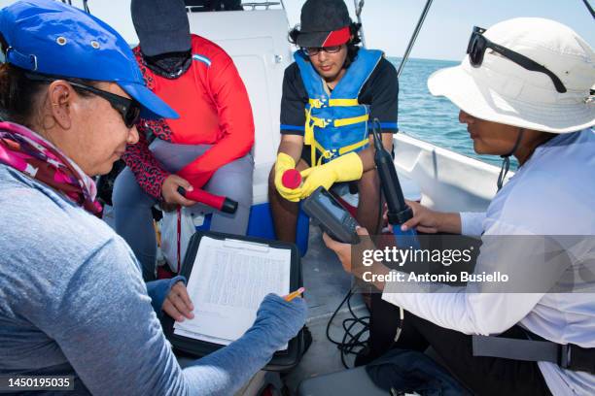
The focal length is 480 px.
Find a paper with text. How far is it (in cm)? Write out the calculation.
Location: (231, 287)
Edges: (186, 336), (269, 247)
Apparent size = √((269 - 186)² + (336 - 247)²) = 122 px
Physical size ≈ 26.5 cm
Distance = focal length × physical size / apparent size = 480 × 26.5 / 122 = 104.3 cm
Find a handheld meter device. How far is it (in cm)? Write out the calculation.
Location: (332, 216)
Edges: (310, 195), (357, 243)
Apparent size = √((357 - 310)² + (243 - 195)²) = 67 px
Physical size ≈ 16.0 cm
Distance = focal length × physical size / apparent size = 480 × 16.0 / 67 = 114.6 cm
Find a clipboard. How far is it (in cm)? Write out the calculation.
Location: (210, 347)
Edges: (181, 270), (302, 345)
Apparent size = √((302 - 181)² + (345 - 270)²) = 142 px
Physical size ≈ 27.9 cm
Distance = focal length × physical size / apparent size = 480 × 27.9 / 142 = 94.3 cm
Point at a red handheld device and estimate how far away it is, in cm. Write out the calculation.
Location: (210, 200)
Edges: (178, 189), (236, 208)
Apparent size = √((236 - 178)² + (208 - 189)²) = 61 px
Physical size ≈ 17.6 cm
Distance = focal length × physical size / apparent size = 480 × 17.6 / 61 = 138.5 cm
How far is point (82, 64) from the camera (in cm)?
74.6
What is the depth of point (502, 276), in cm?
86.5
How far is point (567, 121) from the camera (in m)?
0.861
